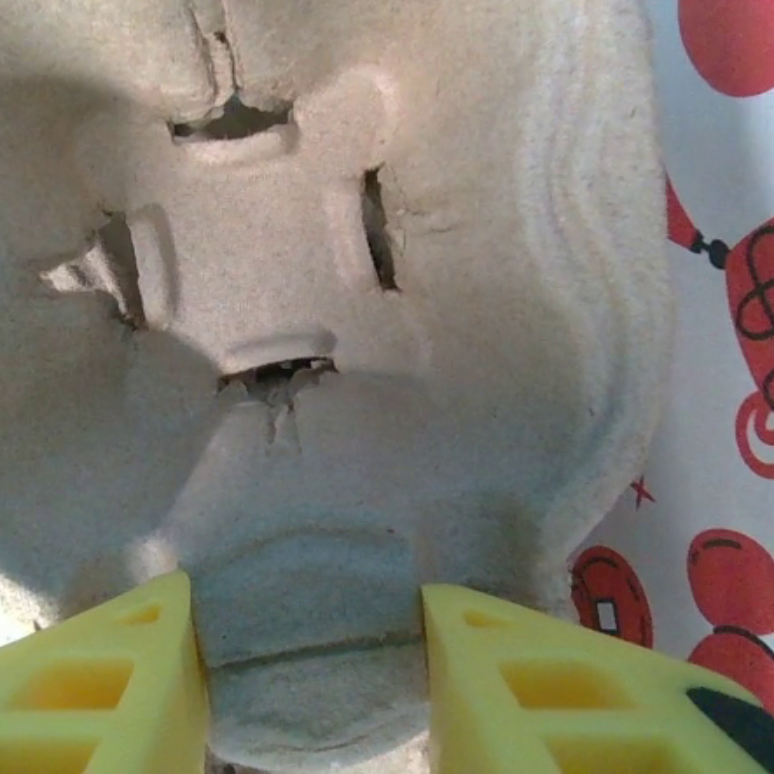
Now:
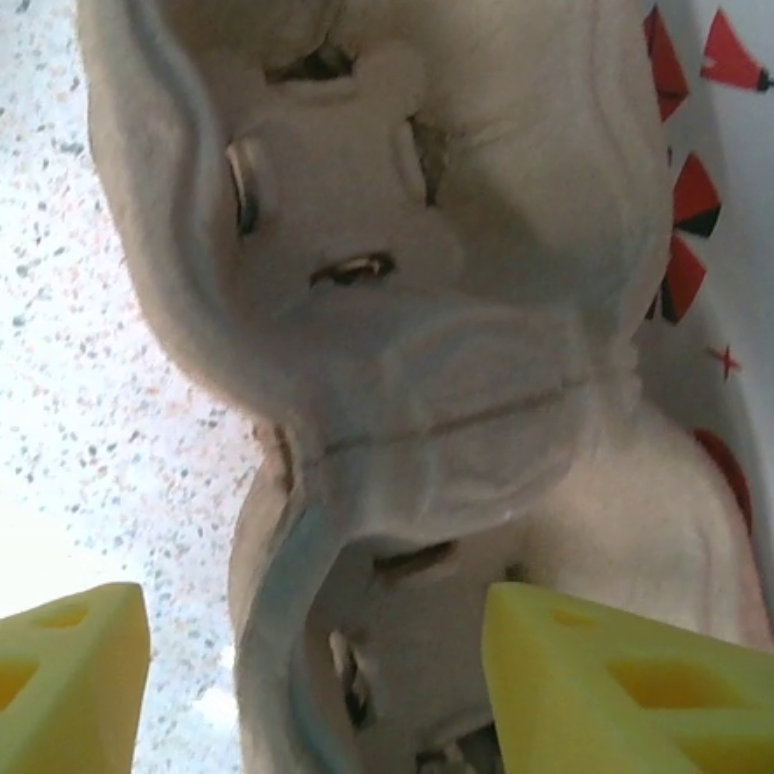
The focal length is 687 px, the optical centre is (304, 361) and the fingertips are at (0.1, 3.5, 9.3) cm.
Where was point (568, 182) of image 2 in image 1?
[516, 314]
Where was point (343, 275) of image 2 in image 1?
[268, 373]
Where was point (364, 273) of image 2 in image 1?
[298, 369]
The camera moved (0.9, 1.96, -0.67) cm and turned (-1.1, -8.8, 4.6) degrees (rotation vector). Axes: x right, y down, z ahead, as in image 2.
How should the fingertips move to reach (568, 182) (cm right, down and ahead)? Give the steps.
Match in image 1: (516, 314)
Lens distortion: small
Without the rotation = (516, 314) rotated by (1.1, 8.8, -4.6) degrees = (633, 275)
Parallax in y = 275 − 182 = 93 px
Pixels from centre = 275 − 361 = -86 px
Depth = (focal length × move down − pixels from centre × move ahead) / parallax = (687 × 1.96 − (-86) × (-0.67)) / 93 = (1346.52 − 57.62) / 93 = 1288.9 / 93 = 13.9 cm
Right of the camera = (x − centre x) × depth / focal length = (568 − 304) × 13.9 / 687 = 5.3 cm
Down from the camera = (y − centre y) × depth / focal length = (182 − 361) × 13.9 / 687 = -3.6 cm
From the fingertips = (right, down, depth) − fingertips = (5.3, -3.6, 13.9) − (0.1, 3.5, 9.3) = (5.2, -7.1, 4.6) cm
Between the fingers? no
